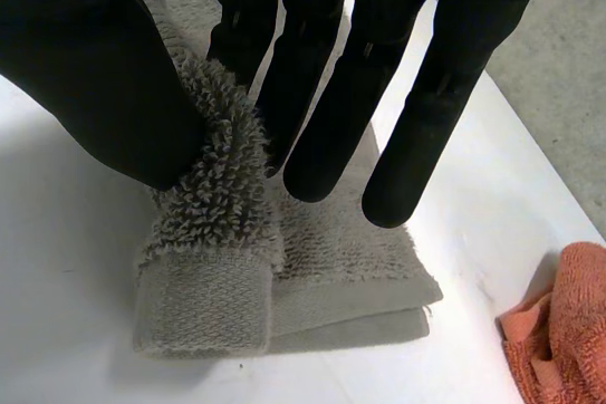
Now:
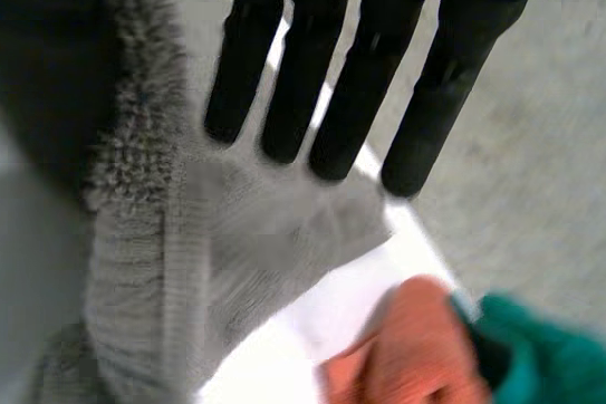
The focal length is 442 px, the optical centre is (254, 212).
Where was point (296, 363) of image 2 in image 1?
[476, 315]
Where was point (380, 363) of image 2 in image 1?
[559, 318]
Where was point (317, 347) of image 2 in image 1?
[491, 303]
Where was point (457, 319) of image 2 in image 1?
out of view
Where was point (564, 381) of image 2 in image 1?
out of view
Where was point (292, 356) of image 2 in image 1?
[473, 309]
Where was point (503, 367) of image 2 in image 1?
out of view
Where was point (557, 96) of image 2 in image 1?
out of view
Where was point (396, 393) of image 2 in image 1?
[582, 343]
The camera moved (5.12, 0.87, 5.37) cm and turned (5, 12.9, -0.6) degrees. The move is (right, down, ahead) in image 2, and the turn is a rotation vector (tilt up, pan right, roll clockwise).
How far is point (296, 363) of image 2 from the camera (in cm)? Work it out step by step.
In image 1: (476, 315)
Lens distortion: small
Corrected for the turn = (476, 315) rotated by (-5, -12.9, 0.6) degrees = (365, 348)
Parallax in x = 365 - 296 = 69 px
Pixels from centre = 365 - 254 = 111 px
Depth = (focal length * move right - pixels from centre * move ahead) / parallax = (442 * 5.12 - 111 * 5.37) / 69 = (2263.04 - 596.07) / 69 = 1666.97 / 69 = 24.2 cm
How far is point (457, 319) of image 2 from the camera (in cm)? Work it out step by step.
In image 1: out of view, so can't triangulate
Estimated depth ≈ 27.3 cm
